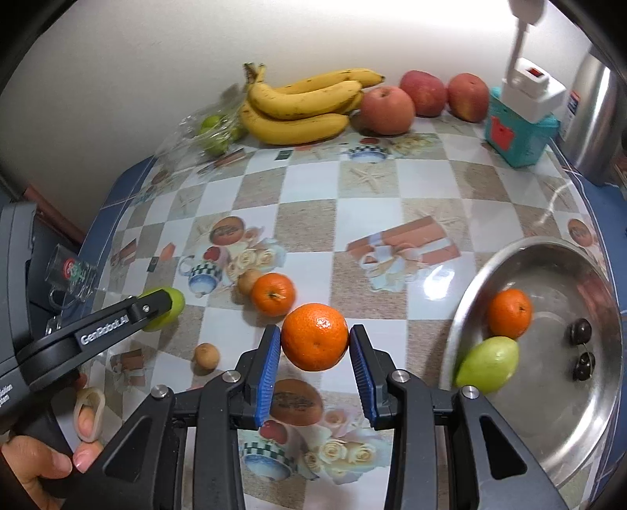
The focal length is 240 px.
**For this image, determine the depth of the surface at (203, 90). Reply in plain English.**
Its depth is about 35.2 cm.

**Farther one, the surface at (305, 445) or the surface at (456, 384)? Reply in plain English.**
The surface at (305, 445) is more distant.

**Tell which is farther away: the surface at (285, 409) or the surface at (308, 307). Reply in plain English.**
Farther: the surface at (285, 409)

